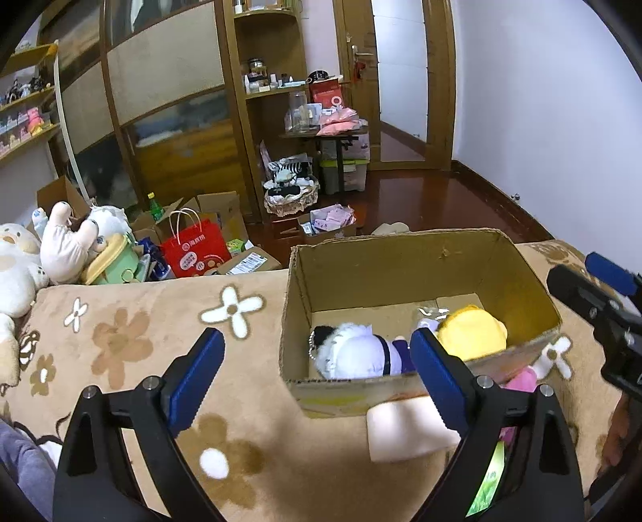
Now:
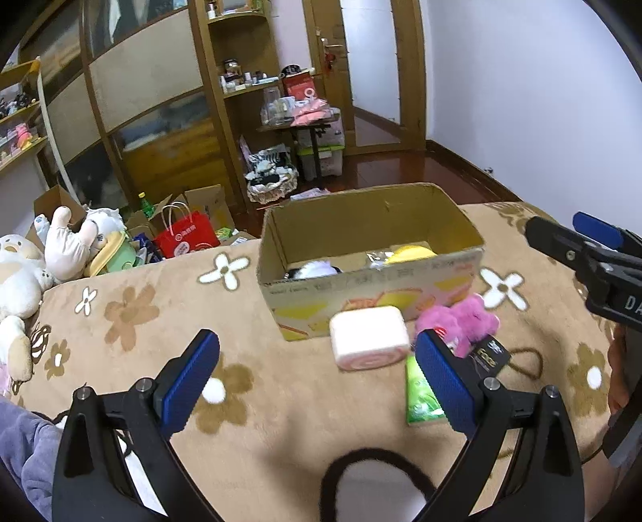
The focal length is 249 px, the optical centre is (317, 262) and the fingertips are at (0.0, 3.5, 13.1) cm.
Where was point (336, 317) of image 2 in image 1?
[376, 410]
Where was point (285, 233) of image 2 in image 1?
[314, 279]
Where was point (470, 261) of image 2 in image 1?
[544, 344]
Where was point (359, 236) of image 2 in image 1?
[404, 285]
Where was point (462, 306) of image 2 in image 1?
[518, 388]
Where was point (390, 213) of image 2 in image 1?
[445, 262]
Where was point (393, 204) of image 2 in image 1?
[452, 252]
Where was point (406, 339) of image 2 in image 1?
[457, 440]
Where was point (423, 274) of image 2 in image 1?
[494, 363]
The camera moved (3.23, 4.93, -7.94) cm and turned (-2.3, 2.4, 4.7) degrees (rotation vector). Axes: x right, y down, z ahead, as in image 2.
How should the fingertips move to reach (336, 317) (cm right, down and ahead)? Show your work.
In image 1: (376, 410)
Lens distortion: too large to triangulate
Depth: about 25.8 cm
Right of the camera: about 2.0 cm
Down from the camera: about 5.9 cm
From the fingertips = (right, down, depth) - fingertips = (2.0, 5.9, 25.8) - (0.0, 3.5, 13.1) = (2.0, 2.4, 12.7) cm
Would closing now pinch that exact spot? no
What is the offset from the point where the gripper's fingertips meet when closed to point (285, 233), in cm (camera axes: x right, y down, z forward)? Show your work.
In image 1: (314, 279)
Lens distortion: small
With the camera's turn undone = (314, 279) rotated by (2.3, -2.4, -4.7) degrees = (305, 270)
Parallax in y = 270 - 233 = 37 px
Pixels from centre = 270 - 262 = 8 px
Depth = (focal length * move down - pixels from centre * move ahead) / parallax = (249 * 4.93 - 8 * (-7.94)) / 37 = (1227.57 - (-63.52)) / 37 = 1291.09 / 37 = 34.9 cm
Right of the camera = (x - centre x) * depth / focal length = (285 - 317) * 34.9 / 249 = -4.5 cm
Down from the camera = (y - centre y) * depth / focal length = (233 - 262) * 34.9 / 249 = -4.1 cm
From the fingertips = (right, down, depth) - fingertips = (-4.5, -4.1, 34.9) - (0.0, 3.5, 13.1) = (-4.5, -7.6, 21.8) cm
Would closing now pinch that exact spot? no
